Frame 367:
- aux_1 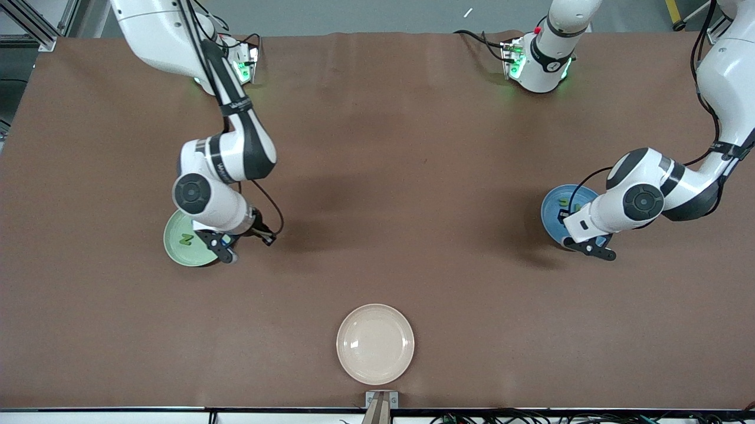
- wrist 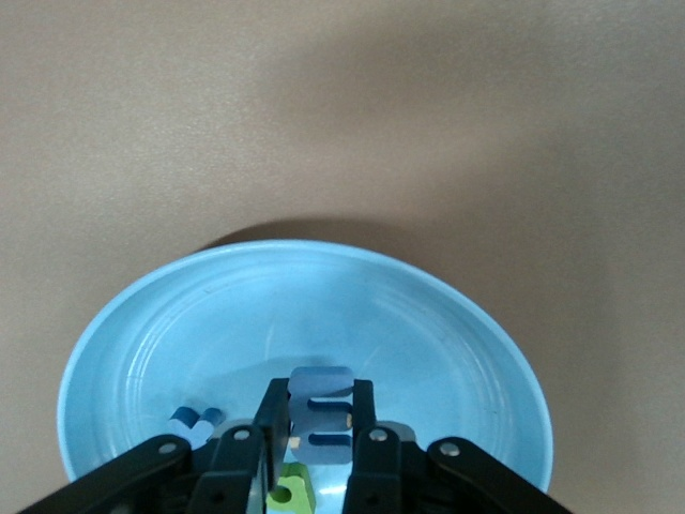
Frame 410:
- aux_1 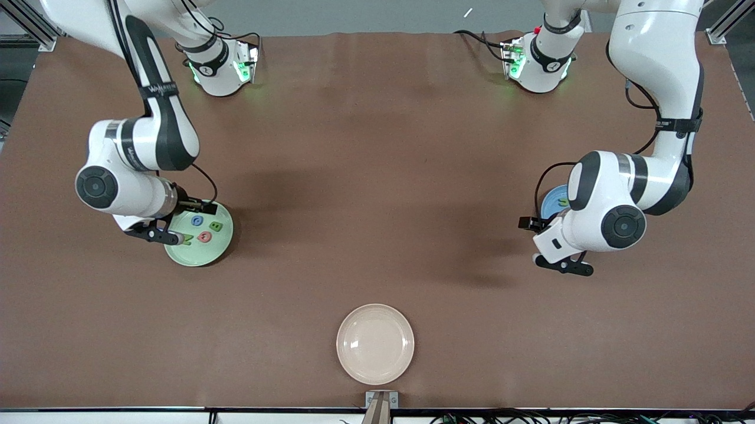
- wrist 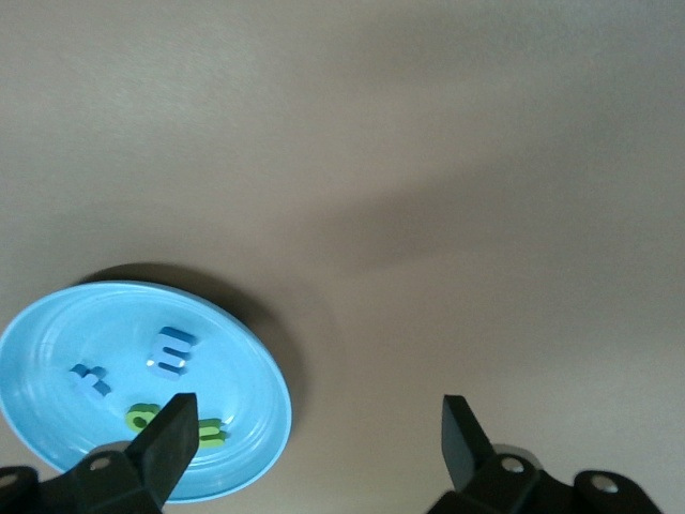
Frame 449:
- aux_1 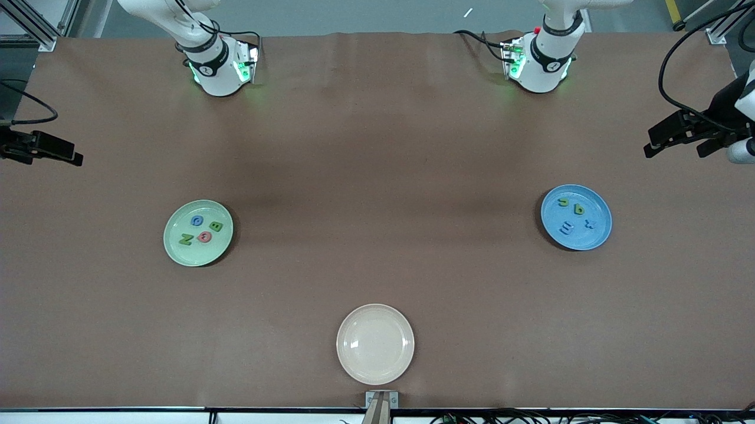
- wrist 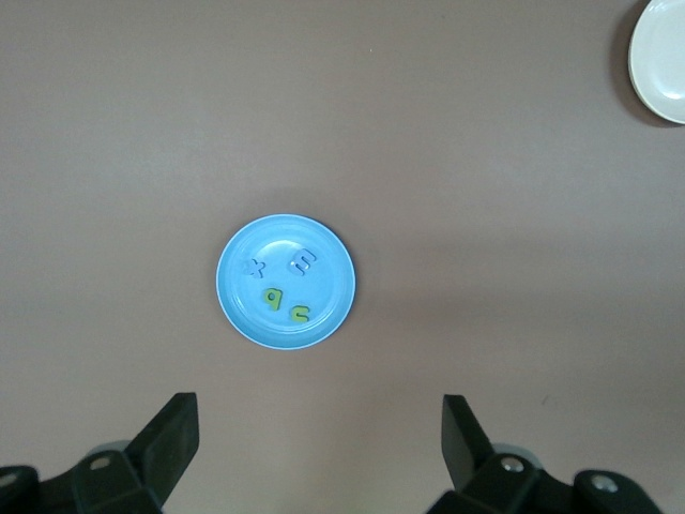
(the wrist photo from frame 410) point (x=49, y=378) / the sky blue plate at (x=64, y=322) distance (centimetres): 5.3
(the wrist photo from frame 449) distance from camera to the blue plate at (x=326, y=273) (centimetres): 61.7
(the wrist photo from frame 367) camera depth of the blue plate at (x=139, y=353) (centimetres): 17.5
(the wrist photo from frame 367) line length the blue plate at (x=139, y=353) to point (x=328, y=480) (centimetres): 10.5
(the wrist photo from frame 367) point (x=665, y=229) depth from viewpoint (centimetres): 15.5
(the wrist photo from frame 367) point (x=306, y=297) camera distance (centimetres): 16.5
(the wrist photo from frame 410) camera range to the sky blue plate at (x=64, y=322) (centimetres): 27.6
